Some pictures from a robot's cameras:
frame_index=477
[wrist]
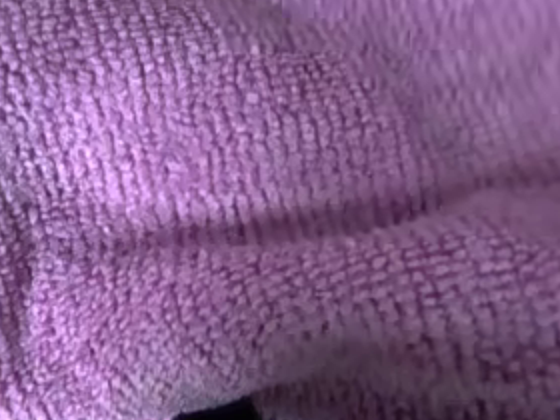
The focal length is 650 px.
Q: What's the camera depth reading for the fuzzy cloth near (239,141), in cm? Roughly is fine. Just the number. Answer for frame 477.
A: 9
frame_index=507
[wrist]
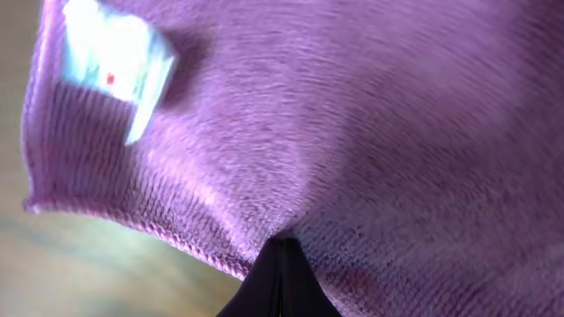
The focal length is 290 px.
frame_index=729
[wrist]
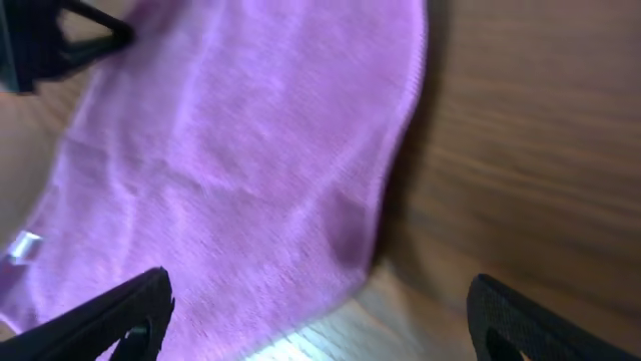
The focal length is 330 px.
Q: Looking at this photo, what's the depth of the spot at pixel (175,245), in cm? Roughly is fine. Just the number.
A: 20
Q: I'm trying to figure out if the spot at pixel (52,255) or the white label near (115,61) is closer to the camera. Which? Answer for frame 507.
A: white label near (115,61)
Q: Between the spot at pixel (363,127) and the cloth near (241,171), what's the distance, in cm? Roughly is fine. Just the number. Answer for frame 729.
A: 8
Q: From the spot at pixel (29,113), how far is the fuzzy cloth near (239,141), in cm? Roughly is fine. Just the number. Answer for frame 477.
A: 3
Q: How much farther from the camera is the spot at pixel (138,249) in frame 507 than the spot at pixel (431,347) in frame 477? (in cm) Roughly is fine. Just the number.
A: 2
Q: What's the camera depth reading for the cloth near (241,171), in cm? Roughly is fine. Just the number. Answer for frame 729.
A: 20
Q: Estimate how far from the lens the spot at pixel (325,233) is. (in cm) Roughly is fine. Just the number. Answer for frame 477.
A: 9
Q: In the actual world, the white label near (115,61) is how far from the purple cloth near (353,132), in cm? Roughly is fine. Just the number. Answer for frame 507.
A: 7
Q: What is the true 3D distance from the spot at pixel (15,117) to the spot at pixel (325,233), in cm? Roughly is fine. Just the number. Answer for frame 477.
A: 5
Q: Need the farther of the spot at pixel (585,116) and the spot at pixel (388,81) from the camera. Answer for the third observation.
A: spot at pixel (388,81)
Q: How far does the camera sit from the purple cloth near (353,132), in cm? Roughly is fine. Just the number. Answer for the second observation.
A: 8
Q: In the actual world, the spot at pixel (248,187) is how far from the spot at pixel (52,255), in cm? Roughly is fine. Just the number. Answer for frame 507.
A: 10
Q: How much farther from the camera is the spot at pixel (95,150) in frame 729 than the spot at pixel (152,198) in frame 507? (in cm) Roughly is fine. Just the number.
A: 18
